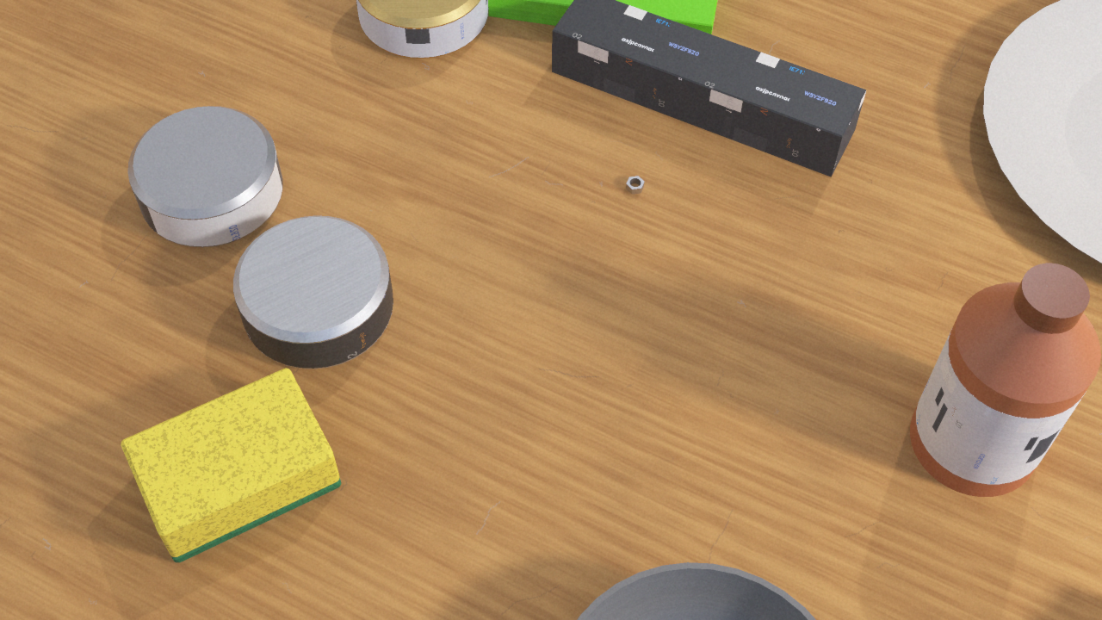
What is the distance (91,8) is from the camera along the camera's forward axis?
2.986 ft

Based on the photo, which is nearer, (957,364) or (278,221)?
(957,364)

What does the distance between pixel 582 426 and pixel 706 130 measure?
224 mm

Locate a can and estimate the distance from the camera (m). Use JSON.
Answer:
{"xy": [313, 292], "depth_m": 0.742}

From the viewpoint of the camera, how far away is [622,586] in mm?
643

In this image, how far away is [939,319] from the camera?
2.546 feet

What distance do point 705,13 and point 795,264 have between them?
19.0 centimetres

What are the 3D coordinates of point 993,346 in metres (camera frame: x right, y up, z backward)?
(0.205, -0.017, -0.636)

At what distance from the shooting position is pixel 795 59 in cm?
88.7

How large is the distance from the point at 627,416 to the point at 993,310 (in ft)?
0.660

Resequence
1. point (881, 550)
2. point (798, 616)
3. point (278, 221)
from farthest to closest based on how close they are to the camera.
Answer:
point (278, 221) > point (881, 550) > point (798, 616)

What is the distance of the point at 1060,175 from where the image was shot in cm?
82.3

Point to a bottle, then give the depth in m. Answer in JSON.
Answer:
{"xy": [1006, 381], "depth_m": 0.634}

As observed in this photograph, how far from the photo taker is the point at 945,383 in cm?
67.2

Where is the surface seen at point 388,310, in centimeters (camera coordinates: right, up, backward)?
(-9.0, 0.0, -76.2)

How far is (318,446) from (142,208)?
0.661 feet

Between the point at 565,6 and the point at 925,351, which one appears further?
the point at 565,6

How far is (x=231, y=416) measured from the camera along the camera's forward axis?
69.8 centimetres

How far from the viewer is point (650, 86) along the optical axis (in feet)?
2.774
